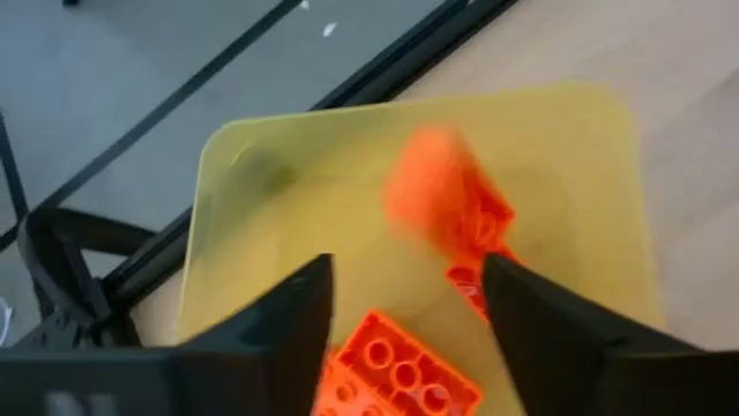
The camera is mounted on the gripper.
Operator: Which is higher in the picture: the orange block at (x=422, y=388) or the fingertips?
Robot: The fingertips are higher in the picture.
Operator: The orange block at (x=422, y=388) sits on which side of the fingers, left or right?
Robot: Right, that's it.
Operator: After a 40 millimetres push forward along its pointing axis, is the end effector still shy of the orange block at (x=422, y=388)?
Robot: no
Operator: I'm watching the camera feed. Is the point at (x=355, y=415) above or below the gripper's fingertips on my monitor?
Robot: The point at (x=355, y=415) appears below the gripper's fingertips in the camera image.
